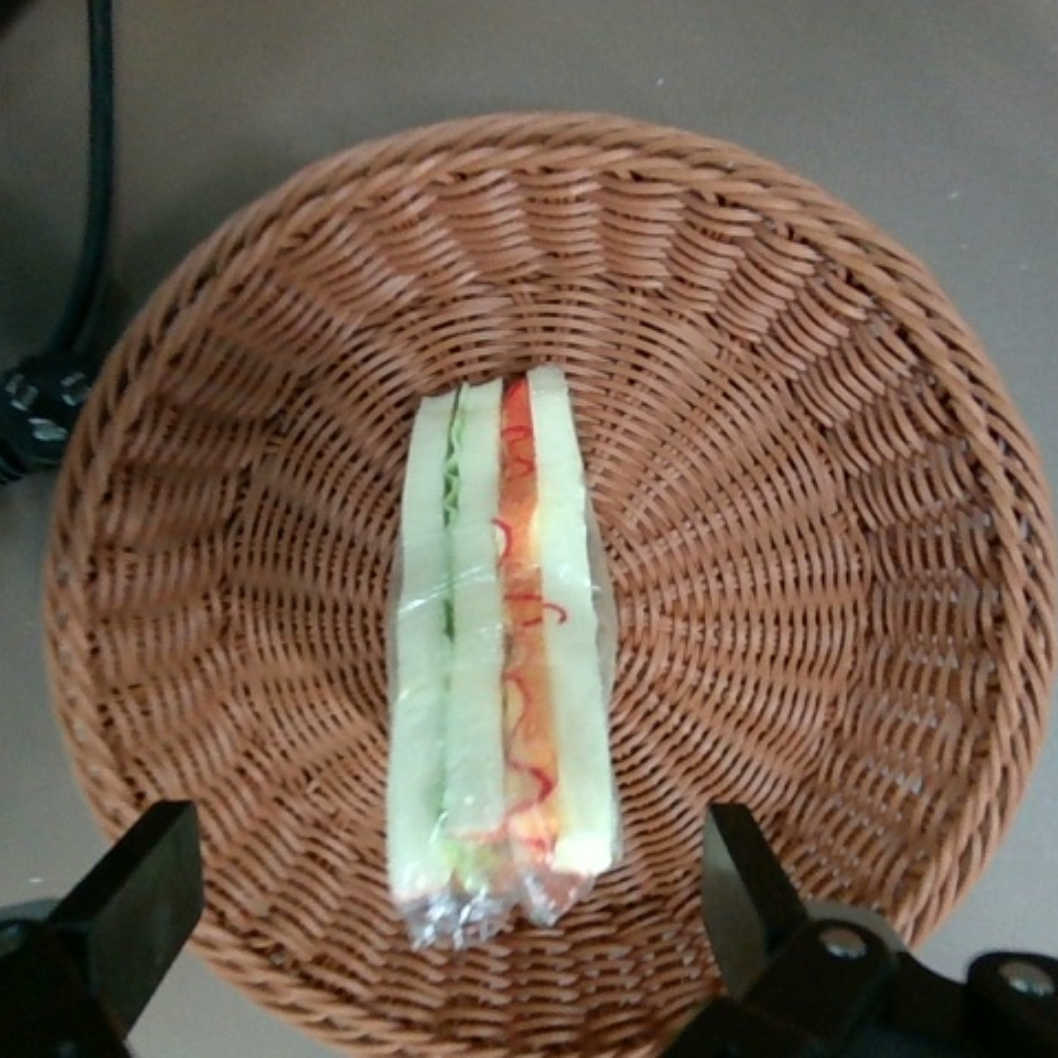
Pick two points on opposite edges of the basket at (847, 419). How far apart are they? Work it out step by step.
Real size ≈ 28.8 cm
Edge pixels: (45, 585), (1056, 585)
Size in the image = 1056 − 45 = 1011 px
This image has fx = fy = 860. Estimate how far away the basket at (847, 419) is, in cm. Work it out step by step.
Depth = focal length × real size / size in the image = 860 × 28.8 / 1011 = 24.5 cm
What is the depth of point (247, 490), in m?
0.286
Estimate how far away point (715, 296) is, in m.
0.264
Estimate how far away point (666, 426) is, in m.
0.273
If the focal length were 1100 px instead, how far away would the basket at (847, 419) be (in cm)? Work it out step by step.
Depth = focal length × real size / size in the image = 1100 × 28.8 / 1011 = 31.3 cm
